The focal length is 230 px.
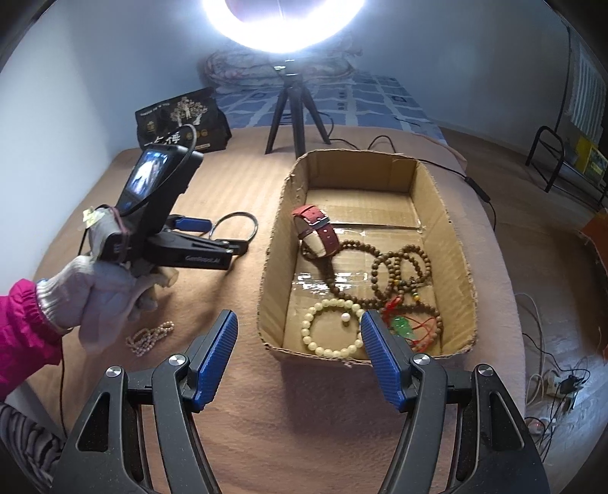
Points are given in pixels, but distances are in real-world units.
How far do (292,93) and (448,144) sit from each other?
1285mm

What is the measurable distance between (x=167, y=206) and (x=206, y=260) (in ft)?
0.199

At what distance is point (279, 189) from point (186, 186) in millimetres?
199

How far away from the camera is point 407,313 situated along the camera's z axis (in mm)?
205

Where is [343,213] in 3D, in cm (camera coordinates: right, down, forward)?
(5.7, -5.0, 29.7)

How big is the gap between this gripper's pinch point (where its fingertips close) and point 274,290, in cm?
7.5

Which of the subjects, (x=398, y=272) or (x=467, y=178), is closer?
(x=398, y=272)

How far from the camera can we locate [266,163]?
0.416 meters

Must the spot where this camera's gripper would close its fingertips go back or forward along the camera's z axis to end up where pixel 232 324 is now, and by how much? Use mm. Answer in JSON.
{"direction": "back", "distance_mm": 21}

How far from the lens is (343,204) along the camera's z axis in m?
0.310

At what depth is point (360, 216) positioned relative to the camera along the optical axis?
29.3 cm

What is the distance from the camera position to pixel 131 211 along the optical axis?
0.505ft

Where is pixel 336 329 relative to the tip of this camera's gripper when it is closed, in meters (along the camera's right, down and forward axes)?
(0.034, 0.035, 0.079)

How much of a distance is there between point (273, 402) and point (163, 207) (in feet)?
0.633

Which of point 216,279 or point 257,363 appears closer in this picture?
point 257,363

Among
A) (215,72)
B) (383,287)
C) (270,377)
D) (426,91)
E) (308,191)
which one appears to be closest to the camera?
(270,377)

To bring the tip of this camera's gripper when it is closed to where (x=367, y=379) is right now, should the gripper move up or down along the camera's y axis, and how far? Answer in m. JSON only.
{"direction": "down", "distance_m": 0.077}

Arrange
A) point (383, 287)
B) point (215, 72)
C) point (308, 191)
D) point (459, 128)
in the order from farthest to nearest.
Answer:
point (459, 128)
point (215, 72)
point (308, 191)
point (383, 287)

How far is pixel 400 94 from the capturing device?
78.7 centimetres

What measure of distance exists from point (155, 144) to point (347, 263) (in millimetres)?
242

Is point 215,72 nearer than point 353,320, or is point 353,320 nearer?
point 353,320

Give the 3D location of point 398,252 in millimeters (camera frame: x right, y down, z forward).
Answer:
(115, 0, 253)

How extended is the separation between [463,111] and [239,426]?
6.349ft

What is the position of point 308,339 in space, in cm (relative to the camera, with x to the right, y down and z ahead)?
(0.8, 7.8, 20.0)

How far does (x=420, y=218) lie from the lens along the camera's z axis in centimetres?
27.7

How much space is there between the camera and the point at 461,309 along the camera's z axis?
0.165m

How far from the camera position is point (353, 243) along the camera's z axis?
0.265 meters
